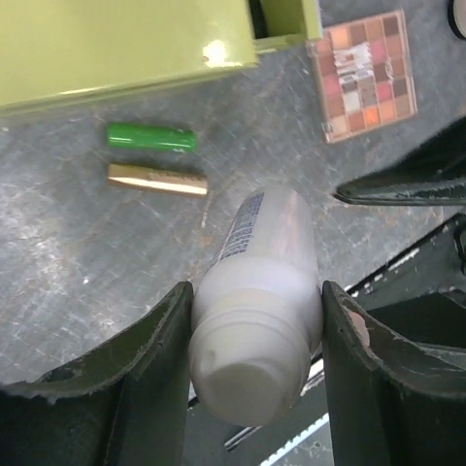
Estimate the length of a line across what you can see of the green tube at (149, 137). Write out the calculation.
Physical span ~ 6.8 cm
Opposite edges: (107, 134), (196, 141)
Span in the image = sqrt((196 - 107)**2 + (141 - 134)**2) = 89 px
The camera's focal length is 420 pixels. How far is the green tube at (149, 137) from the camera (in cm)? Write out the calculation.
Distance from the camera = focal length * physical span / span in the image = 420 * 6.8 / 89 = 32.1 cm
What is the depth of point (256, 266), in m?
0.127
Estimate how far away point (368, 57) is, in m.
0.398
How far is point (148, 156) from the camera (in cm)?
34.9
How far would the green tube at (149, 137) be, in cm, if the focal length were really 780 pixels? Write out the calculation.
Distance from the camera = focal length * physical span / span in the image = 780 * 6.8 / 89 = 59.6 cm
